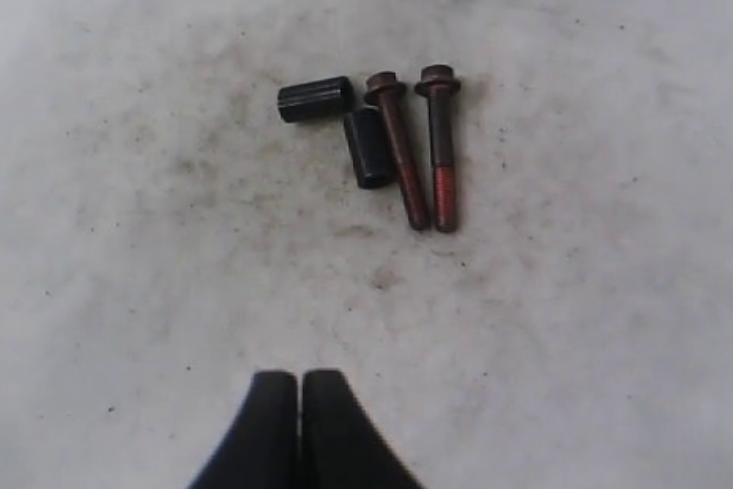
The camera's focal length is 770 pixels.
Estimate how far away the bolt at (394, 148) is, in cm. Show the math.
True size ~ 7.1 cm
Edge pixels: (381, 74), (409, 226)
Size in the image = sqrt((409 - 381)**2 + (226 - 74)**2) = 155 px
Distance from the camera = focal length * true size / size in the image = 770 * 7.1 / 155 = 35.3 cm
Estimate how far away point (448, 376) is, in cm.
31.9
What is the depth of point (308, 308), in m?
0.355
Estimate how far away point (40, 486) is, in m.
0.392
